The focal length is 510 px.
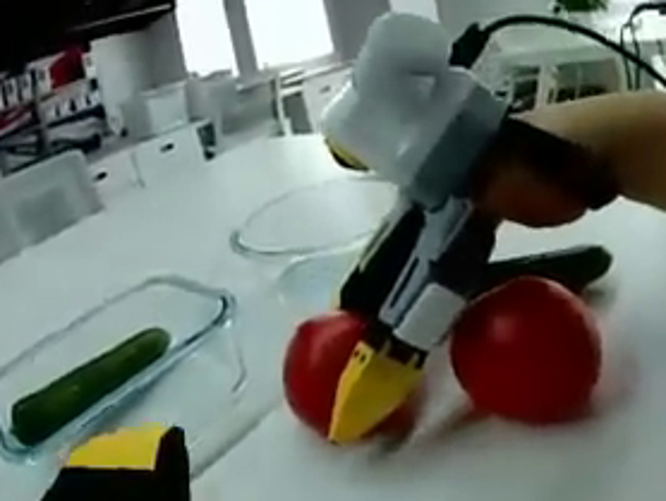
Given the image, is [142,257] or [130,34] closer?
[142,257]

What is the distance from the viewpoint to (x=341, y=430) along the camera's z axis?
0.772ft

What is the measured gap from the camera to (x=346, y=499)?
236mm

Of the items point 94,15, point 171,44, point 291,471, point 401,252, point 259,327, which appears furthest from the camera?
point 171,44

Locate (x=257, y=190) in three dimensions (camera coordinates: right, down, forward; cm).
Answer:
(-12.8, -9.6, 83.8)

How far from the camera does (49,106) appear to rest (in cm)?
546.4

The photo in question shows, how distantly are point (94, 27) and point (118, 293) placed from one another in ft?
21.650

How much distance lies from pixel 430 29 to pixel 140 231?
0.709 m

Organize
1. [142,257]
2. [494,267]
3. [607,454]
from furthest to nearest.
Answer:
[142,257]
[494,267]
[607,454]

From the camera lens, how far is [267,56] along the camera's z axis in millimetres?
5607

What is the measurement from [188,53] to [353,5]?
283.1 centimetres

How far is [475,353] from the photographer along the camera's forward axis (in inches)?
9.12

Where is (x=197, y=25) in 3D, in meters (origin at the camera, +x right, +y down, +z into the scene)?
(-1.863, -2.731, 5.872)

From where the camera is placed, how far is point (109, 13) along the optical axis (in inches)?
225.06

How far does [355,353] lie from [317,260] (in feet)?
0.909

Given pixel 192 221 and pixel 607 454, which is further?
pixel 192 221

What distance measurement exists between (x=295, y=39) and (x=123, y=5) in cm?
266.4

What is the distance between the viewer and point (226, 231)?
0.682 meters

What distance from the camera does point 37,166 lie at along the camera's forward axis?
1.059m

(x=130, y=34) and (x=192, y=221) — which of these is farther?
(x=130, y=34)

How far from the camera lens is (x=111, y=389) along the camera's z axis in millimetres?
327

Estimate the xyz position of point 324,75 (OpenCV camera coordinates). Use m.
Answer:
(-0.083, -1.098, 3.108)

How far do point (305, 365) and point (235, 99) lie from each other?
2.613m
